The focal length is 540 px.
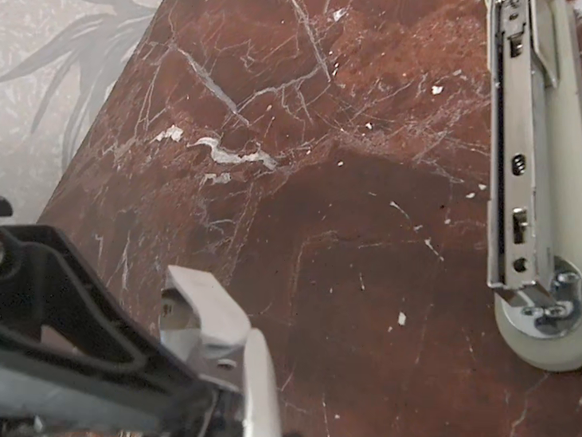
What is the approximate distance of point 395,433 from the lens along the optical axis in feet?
0.75

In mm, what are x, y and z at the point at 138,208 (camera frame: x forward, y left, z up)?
(461, 134, 10)

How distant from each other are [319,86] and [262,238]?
0.339 feet

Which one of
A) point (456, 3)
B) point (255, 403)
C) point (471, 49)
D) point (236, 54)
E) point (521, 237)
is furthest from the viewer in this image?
point (236, 54)

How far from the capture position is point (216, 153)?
0.41 meters

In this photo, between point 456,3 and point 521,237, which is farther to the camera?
point 456,3

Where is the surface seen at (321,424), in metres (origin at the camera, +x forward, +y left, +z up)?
(0.252, -0.012, -0.083)

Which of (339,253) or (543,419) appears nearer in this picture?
(543,419)

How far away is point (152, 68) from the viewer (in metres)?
0.58

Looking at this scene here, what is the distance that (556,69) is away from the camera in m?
0.23

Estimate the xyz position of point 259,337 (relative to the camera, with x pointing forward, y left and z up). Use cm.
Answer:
(11.3, 0.7, -2.2)

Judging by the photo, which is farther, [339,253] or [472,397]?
[339,253]

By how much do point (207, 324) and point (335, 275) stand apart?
0.17 m

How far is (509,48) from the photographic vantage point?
231 mm

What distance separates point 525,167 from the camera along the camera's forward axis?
20.8 centimetres

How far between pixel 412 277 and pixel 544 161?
7.4cm

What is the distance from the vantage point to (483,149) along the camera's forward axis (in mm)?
252

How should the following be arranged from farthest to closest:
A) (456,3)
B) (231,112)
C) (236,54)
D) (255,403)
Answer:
(236,54)
(231,112)
(456,3)
(255,403)

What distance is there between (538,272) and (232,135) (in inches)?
10.44

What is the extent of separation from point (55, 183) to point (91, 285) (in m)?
0.63

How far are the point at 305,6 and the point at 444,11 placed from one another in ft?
0.46

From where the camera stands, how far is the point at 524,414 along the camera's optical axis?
0.20m

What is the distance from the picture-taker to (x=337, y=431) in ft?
0.81
